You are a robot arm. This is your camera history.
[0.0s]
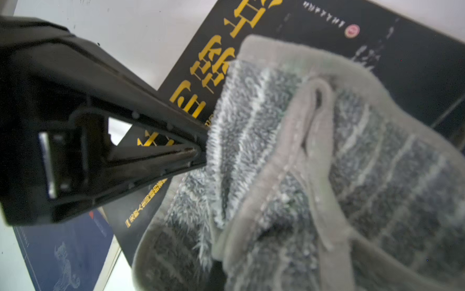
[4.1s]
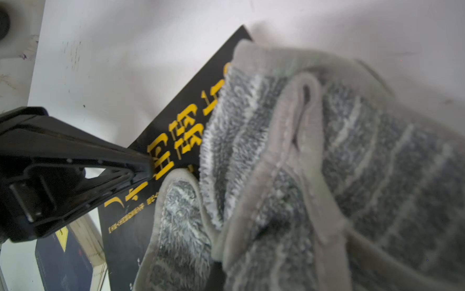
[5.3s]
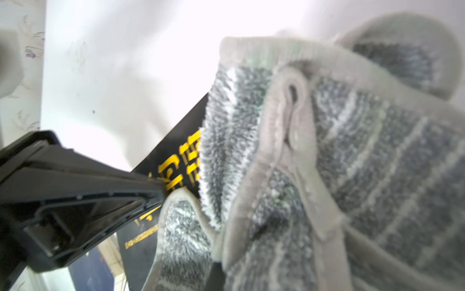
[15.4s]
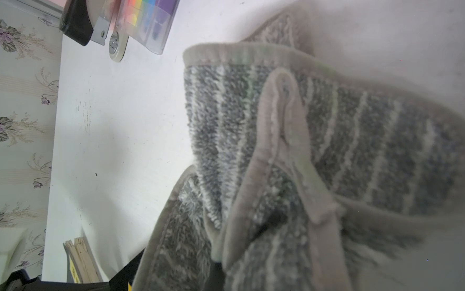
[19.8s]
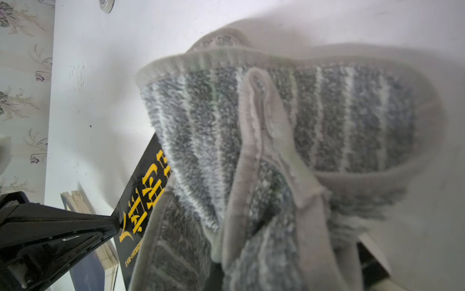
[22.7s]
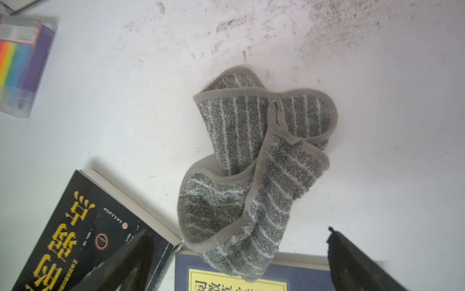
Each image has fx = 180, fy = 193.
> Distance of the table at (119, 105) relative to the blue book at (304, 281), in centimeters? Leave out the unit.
27.8
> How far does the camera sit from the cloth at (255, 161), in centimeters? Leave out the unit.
15.2
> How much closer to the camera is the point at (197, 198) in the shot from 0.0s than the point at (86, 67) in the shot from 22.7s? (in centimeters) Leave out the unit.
13.7
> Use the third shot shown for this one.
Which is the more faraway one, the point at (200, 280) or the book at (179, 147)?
book at (179, 147)
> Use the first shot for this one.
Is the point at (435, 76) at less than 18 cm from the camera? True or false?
true
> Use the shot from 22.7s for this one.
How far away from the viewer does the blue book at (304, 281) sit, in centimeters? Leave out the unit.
16.3
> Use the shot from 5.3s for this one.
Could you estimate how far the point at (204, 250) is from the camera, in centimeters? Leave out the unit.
10.7
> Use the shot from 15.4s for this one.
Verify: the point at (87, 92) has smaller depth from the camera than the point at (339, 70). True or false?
false
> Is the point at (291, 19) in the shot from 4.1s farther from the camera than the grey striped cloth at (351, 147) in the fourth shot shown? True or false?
true
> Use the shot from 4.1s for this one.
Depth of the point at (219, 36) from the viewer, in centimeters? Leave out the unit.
12.5
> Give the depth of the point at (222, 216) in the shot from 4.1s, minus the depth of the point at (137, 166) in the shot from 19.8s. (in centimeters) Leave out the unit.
-9.9
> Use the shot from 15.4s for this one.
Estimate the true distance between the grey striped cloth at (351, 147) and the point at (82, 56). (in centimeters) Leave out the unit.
47.2
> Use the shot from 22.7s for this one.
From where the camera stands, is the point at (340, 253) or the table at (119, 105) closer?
point at (340, 253)
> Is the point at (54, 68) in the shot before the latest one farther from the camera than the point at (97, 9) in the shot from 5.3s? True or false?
true
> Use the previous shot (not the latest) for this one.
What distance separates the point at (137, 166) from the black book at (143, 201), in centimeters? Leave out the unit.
3.5
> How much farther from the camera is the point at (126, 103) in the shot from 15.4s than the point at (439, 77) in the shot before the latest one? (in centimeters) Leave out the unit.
15.8
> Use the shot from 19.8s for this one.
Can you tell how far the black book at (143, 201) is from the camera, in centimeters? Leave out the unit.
17.6
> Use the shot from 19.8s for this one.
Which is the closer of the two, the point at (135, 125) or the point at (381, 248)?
point at (381, 248)
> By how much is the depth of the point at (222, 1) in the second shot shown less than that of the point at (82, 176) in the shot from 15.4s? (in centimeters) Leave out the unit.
19.6
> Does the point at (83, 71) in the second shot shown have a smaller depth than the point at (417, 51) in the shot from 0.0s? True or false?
false
